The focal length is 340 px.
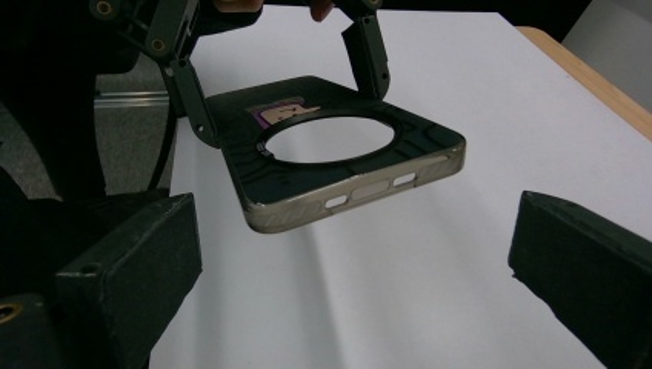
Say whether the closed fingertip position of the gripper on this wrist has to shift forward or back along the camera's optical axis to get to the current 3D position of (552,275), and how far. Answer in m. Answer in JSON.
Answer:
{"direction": "back", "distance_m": 0.032}

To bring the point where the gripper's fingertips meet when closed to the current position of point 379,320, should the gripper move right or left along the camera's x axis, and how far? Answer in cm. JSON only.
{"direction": "right", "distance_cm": 2.5}

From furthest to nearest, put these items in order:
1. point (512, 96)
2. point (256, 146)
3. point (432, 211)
point (512, 96)
point (432, 211)
point (256, 146)

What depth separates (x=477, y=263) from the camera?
0.808 ft

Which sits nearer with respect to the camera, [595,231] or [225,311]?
[595,231]

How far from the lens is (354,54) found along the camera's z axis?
6.79 inches

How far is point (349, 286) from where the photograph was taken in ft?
0.73

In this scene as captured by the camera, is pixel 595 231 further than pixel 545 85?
No

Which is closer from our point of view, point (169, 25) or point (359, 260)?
point (169, 25)

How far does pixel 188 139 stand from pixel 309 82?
0.15 metres

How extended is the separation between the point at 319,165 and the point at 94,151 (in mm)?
470

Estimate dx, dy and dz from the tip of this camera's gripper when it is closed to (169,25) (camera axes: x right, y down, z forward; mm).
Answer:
(-71, -71, 21)

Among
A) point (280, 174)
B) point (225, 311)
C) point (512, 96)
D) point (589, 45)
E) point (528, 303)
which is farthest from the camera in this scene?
point (589, 45)

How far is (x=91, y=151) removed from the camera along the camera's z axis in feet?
1.48

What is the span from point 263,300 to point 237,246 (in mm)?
44

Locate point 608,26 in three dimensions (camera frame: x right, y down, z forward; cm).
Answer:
(114.4, -63.6, 134.4)

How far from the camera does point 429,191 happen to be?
289 millimetres

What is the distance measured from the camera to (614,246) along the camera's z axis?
0.07 m

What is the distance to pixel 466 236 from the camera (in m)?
0.26

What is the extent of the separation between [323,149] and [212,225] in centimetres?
12.0

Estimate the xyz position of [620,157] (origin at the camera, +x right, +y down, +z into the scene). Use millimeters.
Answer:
(311, -28, 349)

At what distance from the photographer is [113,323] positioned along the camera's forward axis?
58 millimetres

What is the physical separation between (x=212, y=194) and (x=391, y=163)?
0.19 meters

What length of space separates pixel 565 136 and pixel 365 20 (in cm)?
32.1

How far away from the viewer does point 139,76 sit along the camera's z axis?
1.35m

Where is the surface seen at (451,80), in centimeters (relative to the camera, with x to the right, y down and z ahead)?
(15.8, -12.9, 41.6)

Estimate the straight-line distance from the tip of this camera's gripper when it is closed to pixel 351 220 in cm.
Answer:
14.9
